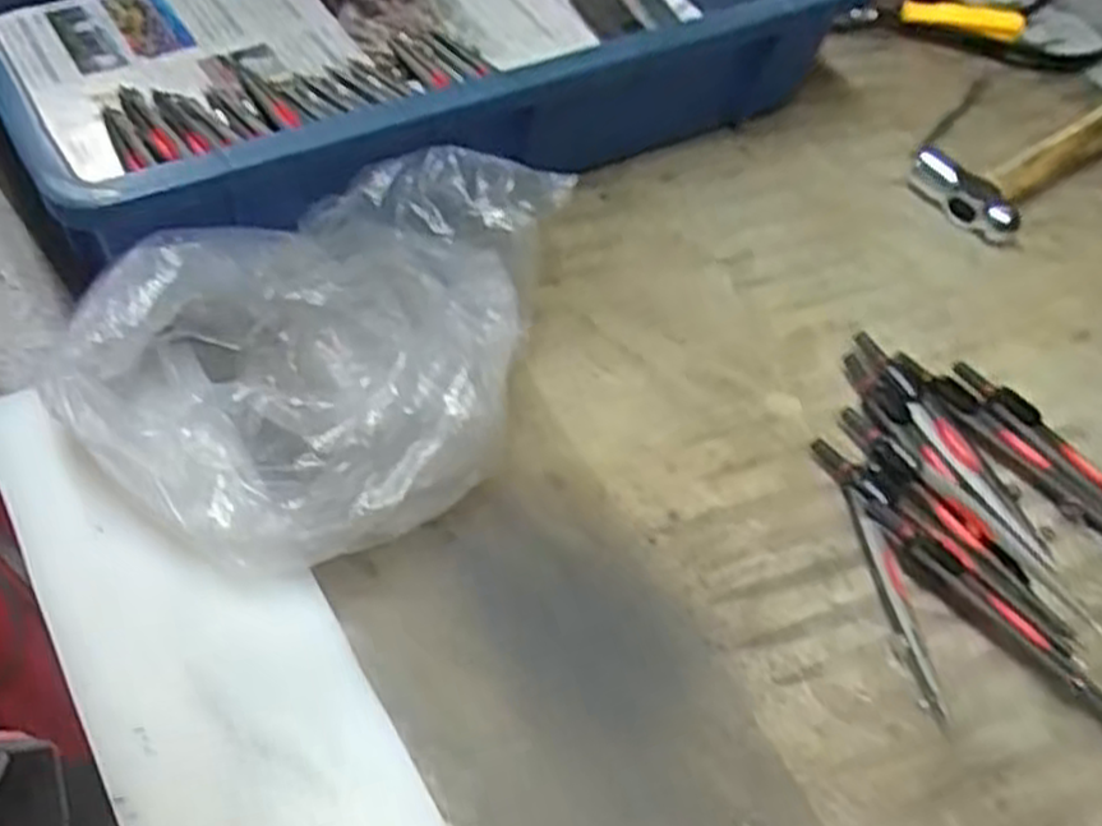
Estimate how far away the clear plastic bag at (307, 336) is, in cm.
38.1
